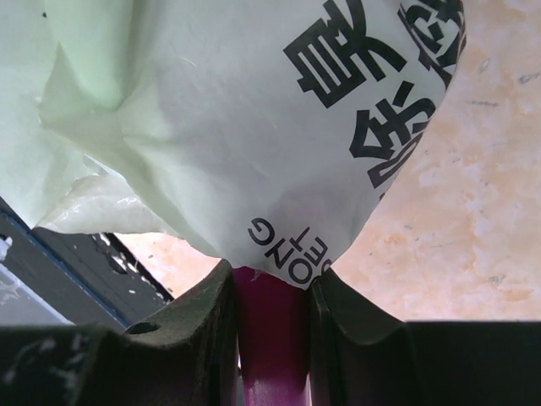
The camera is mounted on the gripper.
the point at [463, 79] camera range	7.8 inches
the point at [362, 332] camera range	2.6 inches
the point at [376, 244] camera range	10.8 inches
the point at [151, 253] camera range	12.4 inches
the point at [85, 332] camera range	1.4 inches
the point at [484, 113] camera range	8.1 inches
